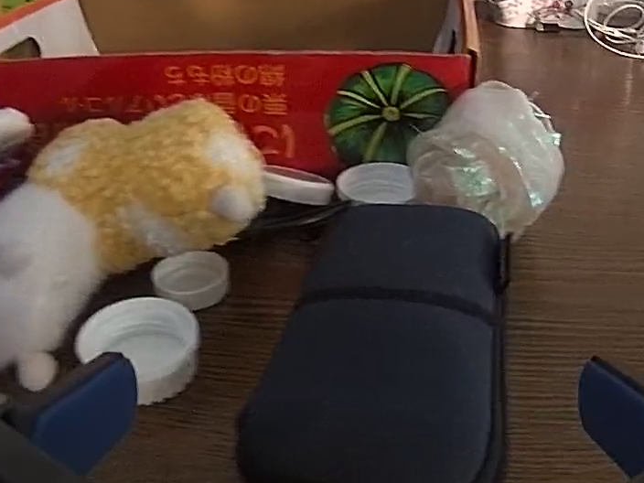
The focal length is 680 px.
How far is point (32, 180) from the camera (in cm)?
24.2
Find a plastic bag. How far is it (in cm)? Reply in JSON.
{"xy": [493, 155], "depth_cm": 26.7}
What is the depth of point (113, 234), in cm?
23.7
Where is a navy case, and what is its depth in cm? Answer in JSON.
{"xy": [376, 412], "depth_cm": 17.2}
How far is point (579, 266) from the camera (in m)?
0.28
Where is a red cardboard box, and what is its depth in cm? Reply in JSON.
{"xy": [330, 69], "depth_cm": 30.8}
